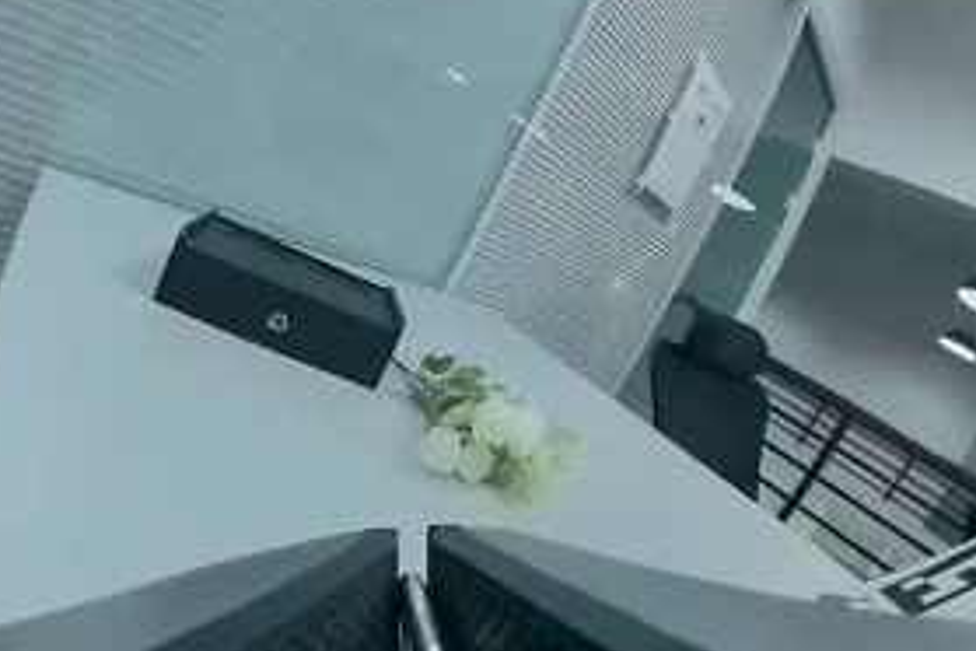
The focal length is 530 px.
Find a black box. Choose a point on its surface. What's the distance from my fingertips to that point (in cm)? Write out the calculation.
Where the fingertips would meet: at (450, 519), depth ≈ 11.0 cm
Black box: at (281, 299), depth ≈ 50.2 cm
Ahead = object depth - fingertip depth = 50.2 - 11.0 = 39.2 cm
Right of the fingertips ≈ -13.6 cm
Down from the fingertips ≈ -3.1 cm
Straight-line distance = √(ahead² + right² + down²) = √(39.2² + (-13.6)² + (-3.1)²) = 41.6 cm
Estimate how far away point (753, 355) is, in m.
1.268
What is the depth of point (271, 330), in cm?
50.6
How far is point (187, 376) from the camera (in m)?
0.395
